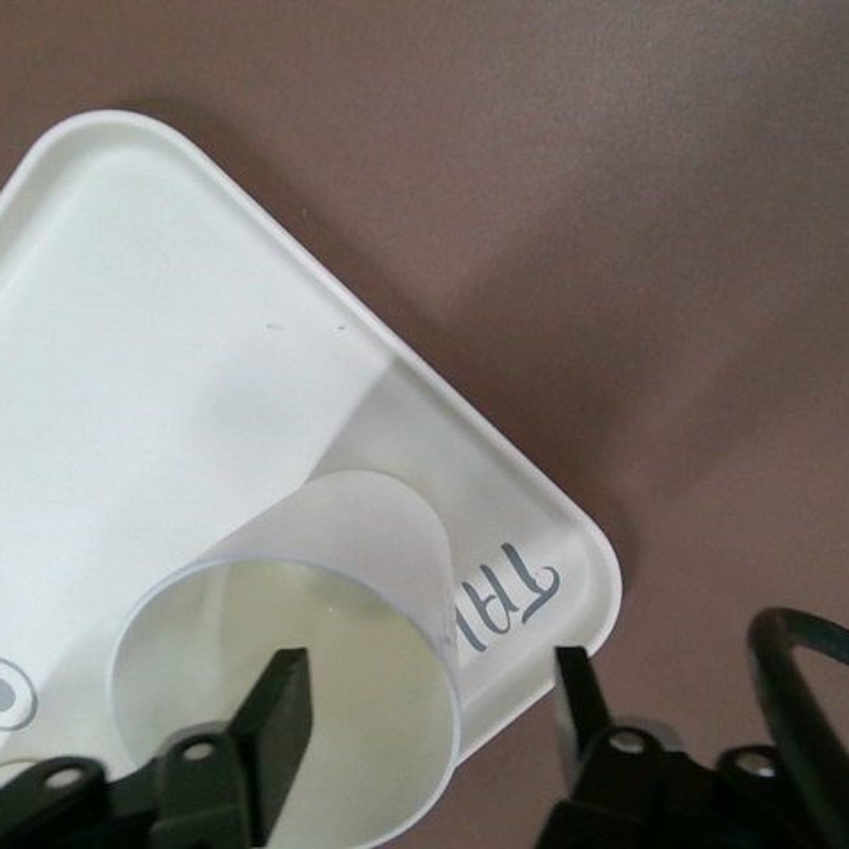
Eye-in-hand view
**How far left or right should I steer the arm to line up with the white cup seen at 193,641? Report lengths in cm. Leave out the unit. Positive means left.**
+5.9

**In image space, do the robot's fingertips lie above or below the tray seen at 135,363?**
below

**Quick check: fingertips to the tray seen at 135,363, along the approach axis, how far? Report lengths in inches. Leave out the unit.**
2.3

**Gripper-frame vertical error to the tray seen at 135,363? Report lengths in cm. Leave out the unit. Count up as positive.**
+7.4

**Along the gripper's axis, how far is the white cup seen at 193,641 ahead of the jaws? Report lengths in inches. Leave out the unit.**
0.3

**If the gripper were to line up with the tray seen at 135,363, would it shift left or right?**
left

